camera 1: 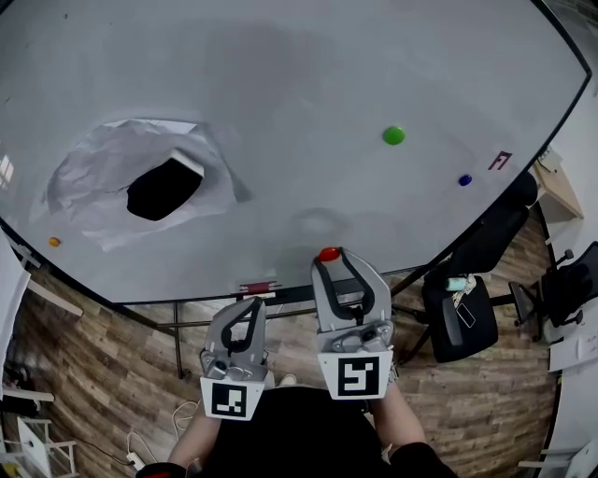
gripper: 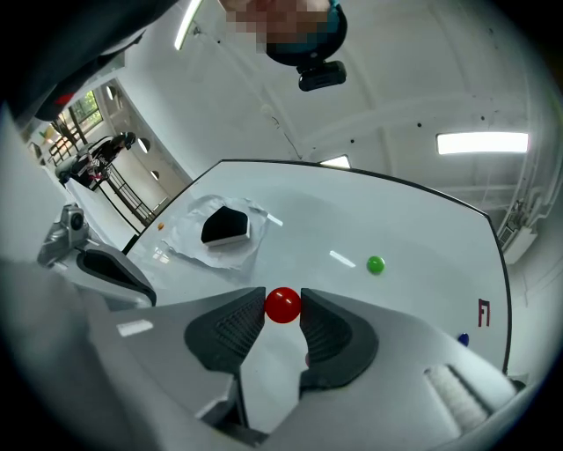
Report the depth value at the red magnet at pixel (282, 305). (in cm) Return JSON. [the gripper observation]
{"value_cm": 10.1}
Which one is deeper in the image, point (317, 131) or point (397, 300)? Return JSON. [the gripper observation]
{"value": "point (317, 131)"}
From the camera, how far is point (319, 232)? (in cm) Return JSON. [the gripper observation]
{"value_cm": 26.3}
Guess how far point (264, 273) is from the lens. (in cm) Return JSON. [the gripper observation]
{"value_cm": 22.9}
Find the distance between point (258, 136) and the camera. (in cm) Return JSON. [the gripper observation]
{"value_cm": 202.2}
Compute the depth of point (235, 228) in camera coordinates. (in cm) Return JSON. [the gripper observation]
{"value_cm": 27.1}
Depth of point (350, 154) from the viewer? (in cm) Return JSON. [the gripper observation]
{"value_cm": 207.0}
